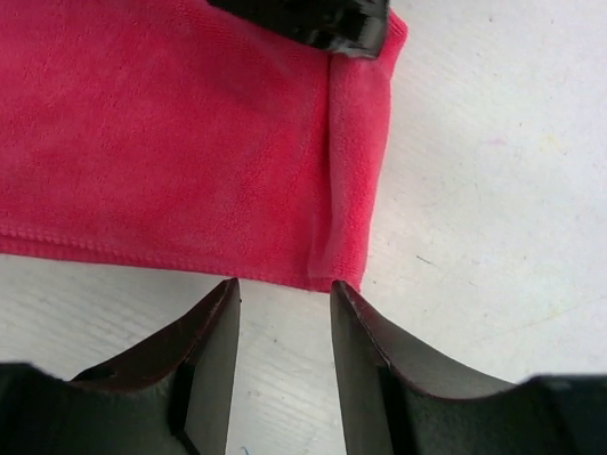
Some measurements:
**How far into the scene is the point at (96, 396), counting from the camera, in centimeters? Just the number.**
4.1

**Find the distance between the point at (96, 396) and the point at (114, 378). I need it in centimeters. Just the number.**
3.1

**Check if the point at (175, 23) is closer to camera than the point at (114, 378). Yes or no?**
no

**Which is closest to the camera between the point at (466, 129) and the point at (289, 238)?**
point at (289, 238)

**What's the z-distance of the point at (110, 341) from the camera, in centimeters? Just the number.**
21.4

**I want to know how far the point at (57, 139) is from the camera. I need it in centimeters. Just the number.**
20.3

